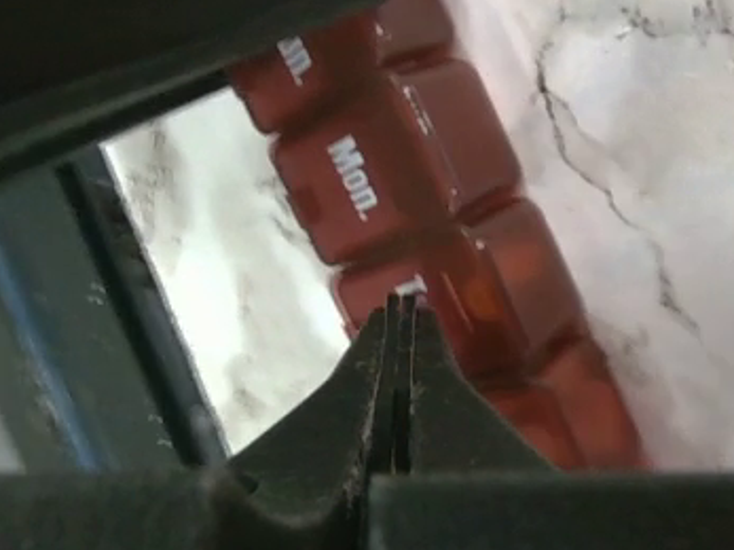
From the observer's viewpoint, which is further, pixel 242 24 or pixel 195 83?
pixel 195 83

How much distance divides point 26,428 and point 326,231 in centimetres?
24.8

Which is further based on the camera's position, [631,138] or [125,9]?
[631,138]

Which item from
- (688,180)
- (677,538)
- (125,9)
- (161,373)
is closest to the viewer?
(677,538)

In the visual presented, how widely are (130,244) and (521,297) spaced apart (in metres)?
0.17

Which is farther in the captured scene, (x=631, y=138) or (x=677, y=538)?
(x=631, y=138)

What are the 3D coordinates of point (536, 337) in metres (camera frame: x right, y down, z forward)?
(0.030, 0.011, 0.144)

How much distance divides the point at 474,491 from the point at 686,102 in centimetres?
11.1

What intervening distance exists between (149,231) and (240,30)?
0.14m

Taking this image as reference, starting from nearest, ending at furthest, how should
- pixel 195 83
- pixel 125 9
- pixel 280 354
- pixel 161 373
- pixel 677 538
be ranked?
pixel 677 538, pixel 125 9, pixel 195 83, pixel 280 354, pixel 161 373

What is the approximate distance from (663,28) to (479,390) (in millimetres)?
69

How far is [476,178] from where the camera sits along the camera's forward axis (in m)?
0.14

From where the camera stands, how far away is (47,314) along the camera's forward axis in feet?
1.03

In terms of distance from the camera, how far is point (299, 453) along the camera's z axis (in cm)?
8.6

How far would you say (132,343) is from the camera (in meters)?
0.29

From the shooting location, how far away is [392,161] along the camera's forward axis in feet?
0.47

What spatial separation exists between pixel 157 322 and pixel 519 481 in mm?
266

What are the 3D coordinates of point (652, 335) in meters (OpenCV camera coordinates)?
(0.052, 0.011, 0.148)

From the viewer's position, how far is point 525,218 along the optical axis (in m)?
0.15

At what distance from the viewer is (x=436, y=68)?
14.4cm

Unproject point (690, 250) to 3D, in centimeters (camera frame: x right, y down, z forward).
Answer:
(5.5, -0.4, 13.7)

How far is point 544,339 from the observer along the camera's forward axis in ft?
0.48

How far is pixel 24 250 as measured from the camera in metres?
0.31
